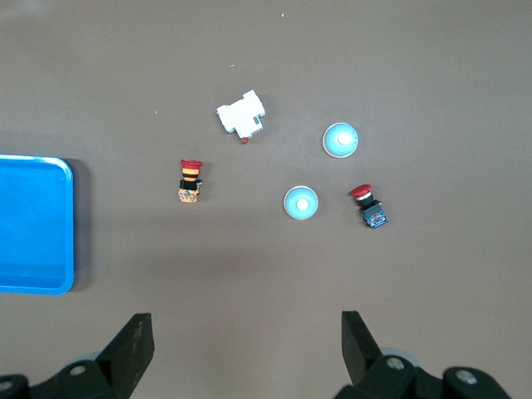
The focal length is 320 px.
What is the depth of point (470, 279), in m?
0.620
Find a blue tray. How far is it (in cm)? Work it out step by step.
Position in the image: (36, 183)
Opposite edges: (36, 157), (36, 293)
Apparent size = 293 − 157 = 136 px
Real size ≈ 25.8 cm
Depth = focal length × real size / apparent size = 320 × 25.8 / 136 = 60.7 cm
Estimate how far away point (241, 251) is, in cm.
62.6
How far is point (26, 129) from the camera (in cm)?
61.1
